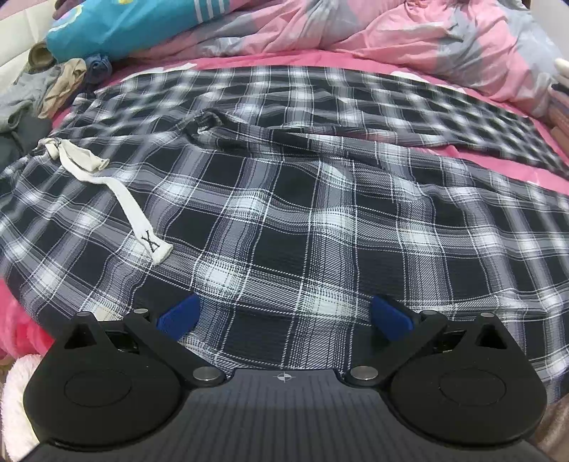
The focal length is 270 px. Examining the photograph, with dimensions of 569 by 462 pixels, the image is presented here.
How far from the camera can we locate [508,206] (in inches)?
7.11

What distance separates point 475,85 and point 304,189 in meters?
0.56

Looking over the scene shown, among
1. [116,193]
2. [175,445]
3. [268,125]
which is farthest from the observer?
[268,125]

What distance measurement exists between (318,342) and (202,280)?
73mm

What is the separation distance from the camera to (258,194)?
0.18 meters

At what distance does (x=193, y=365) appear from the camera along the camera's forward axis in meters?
0.06

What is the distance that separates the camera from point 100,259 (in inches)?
5.90

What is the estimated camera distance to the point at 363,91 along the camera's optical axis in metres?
0.34

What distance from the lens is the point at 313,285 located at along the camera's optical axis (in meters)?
0.14

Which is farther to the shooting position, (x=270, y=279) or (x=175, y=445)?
(x=270, y=279)

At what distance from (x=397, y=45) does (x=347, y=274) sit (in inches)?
21.28

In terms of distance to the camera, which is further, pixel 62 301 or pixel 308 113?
pixel 308 113

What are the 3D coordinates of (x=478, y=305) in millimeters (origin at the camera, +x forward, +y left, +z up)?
(130, -120, -47)

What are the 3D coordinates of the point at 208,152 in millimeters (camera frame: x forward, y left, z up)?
(213, 65, 66)

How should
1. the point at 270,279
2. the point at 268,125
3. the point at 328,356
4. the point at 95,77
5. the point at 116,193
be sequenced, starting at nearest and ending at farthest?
the point at 328,356 < the point at 270,279 < the point at 116,193 < the point at 268,125 < the point at 95,77

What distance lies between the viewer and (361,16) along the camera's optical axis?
1.448 ft

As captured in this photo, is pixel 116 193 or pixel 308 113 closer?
pixel 116 193

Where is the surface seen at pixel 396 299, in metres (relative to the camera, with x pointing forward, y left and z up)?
(0.137, -0.062, -0.039)

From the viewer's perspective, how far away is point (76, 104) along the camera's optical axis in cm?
32.3

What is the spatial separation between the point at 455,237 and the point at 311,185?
11.1cm

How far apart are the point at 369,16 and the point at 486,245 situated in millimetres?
580

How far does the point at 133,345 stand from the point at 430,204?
0.20m

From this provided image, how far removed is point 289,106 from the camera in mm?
297
